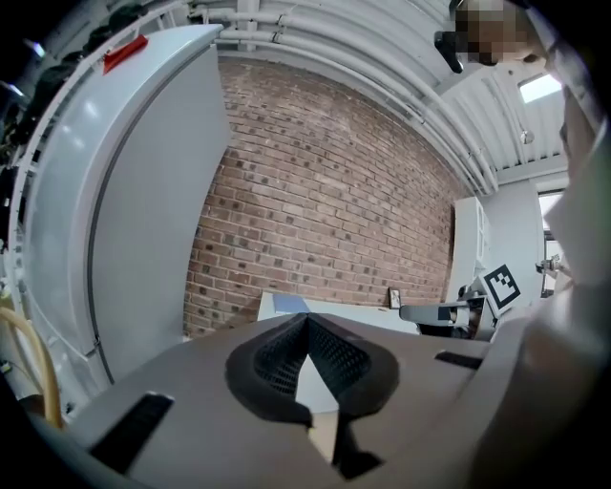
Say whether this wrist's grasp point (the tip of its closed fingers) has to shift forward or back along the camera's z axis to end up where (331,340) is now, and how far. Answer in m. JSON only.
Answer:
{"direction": "back", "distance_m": 0.032}

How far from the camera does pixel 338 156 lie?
0.838m

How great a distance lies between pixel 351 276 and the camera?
848mm

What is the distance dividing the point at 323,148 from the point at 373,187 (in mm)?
428

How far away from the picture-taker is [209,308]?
0.645m

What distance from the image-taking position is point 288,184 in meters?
0.758

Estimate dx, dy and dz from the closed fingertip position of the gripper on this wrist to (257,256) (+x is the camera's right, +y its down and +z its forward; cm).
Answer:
(-25.1, 1.0, 60.4)

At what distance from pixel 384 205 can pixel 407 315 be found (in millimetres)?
924

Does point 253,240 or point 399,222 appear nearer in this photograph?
point 253,240

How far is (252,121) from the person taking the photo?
0.702m

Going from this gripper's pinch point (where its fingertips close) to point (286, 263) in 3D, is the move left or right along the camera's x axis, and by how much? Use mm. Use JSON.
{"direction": "left", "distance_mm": 103}

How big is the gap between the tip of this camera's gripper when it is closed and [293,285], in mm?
673

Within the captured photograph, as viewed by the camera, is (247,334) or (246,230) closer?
(247,334)

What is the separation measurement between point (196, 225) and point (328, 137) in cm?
94.6

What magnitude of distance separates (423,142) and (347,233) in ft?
4.926

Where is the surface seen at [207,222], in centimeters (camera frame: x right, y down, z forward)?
(-49.7, -11.3, 65.2)

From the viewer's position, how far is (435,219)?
109.9cm

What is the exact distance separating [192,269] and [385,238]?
1181 mm

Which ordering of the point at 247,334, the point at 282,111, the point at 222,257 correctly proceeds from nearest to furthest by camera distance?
the point at 247,334, the point at 222,257, the point at 282,111

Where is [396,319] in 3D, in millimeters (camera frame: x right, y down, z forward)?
(516, 425, 679)

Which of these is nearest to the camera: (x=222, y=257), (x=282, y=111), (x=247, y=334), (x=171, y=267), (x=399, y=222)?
(x=247, y=334)

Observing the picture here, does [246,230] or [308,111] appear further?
[308,111]

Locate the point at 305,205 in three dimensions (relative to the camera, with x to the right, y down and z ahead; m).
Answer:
(0.000, -0.212, 0.780)

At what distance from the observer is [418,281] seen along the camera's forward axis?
101.6 cm

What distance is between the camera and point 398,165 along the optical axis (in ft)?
3.210

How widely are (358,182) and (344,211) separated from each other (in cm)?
23.7

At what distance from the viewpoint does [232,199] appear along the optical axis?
685 millimetres
